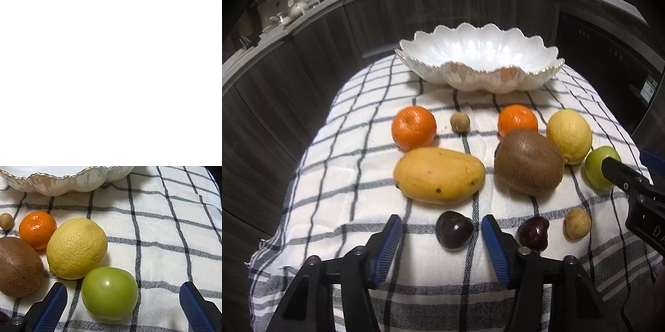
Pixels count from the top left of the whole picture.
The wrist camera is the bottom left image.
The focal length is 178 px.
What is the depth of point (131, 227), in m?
0.225
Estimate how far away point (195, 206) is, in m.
0.262
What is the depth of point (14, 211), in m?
0.230
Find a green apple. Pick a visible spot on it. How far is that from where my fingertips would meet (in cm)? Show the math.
Where the fingertips would meet: pixel (124, 284), depth: about 12.9 cm
Green apple: pixel (110, 293), depth: about 12.5 cm
Ahead = object depth - fingertip depth = 12.5 - 12.9 = -0.4 cm
Right of the fingertips: about -1.1 cm
Down from the fingertips: about 0.6 cm
Straight-line distance = sqrt(ahead^2 + right^2 + down^2) = sqrt((-0.4)^2 + (-1.1)^2 + 0.6^2) = 1.3 cm
